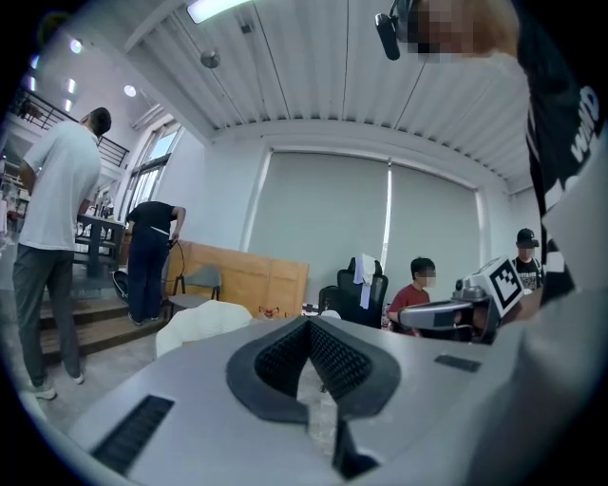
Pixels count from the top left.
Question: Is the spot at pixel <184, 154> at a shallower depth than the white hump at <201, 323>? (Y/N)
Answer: N

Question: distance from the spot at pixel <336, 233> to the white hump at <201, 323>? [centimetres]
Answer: 164.3

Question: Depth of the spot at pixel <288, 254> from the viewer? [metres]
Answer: 1.761

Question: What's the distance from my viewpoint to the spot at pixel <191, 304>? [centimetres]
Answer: 110.9

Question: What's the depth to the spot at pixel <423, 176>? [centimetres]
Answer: 166.2

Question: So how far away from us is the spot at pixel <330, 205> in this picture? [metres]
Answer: 1.771

